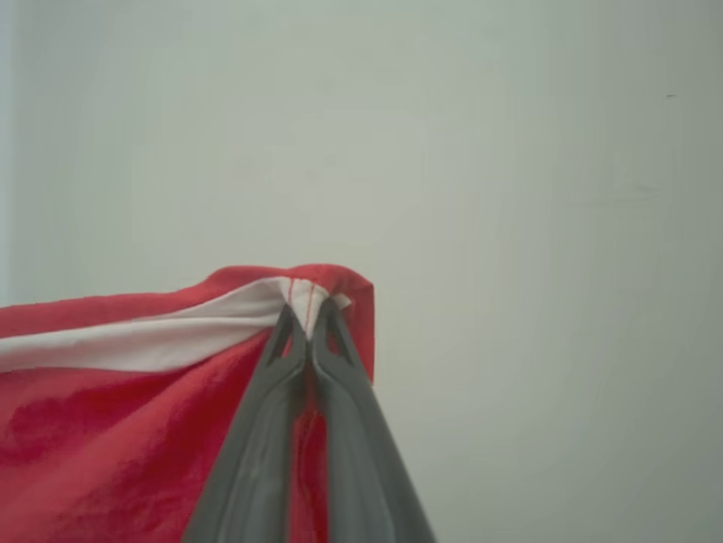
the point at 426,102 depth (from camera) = 466 millimeters
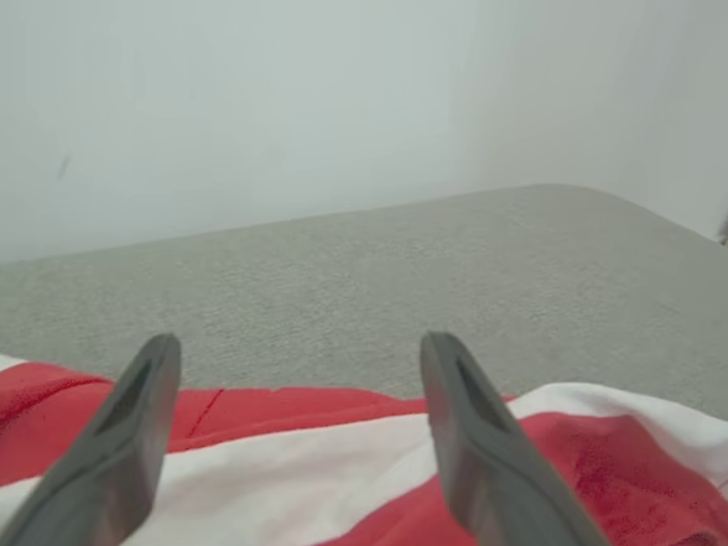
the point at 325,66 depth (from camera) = 562 millimeters
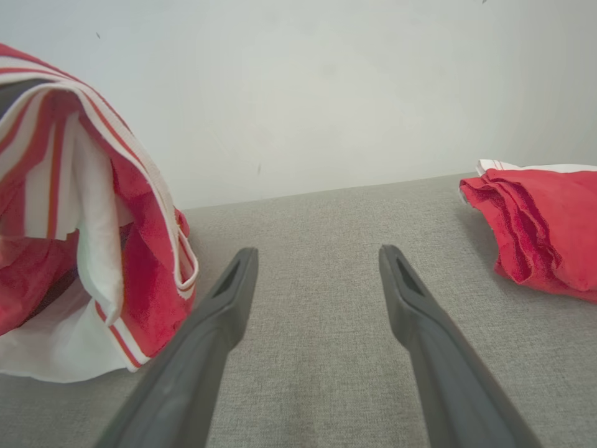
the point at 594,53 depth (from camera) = 438 millimeters
